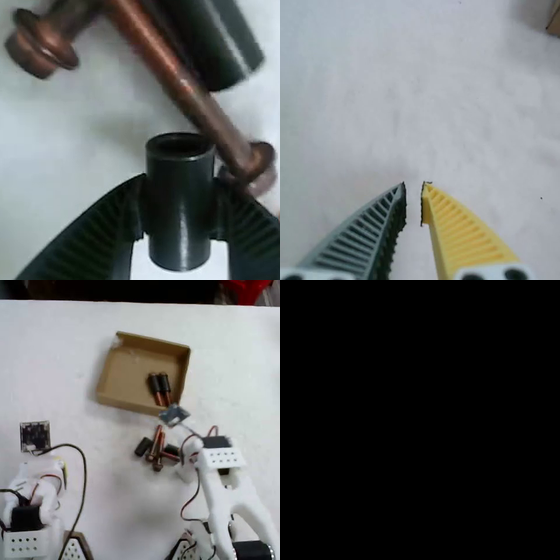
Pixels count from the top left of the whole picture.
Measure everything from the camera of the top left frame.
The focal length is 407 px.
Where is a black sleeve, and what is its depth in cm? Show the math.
Position in the image: (179, 199)
Edge pixels: (171, 270), (183, 132)
Apparent size = √((183 − 171)² + (270 − 132)²) = 139 px
True size ≈ 4.1 cm
Depth = focal length × true size ÷ apparent size = 407 × 4.1 ÷ 139 = 12.0 cm
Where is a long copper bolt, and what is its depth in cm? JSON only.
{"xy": [183, 90], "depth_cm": 11.3}
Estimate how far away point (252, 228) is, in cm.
10.8
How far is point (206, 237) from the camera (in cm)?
12.3
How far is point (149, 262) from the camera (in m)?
0.151
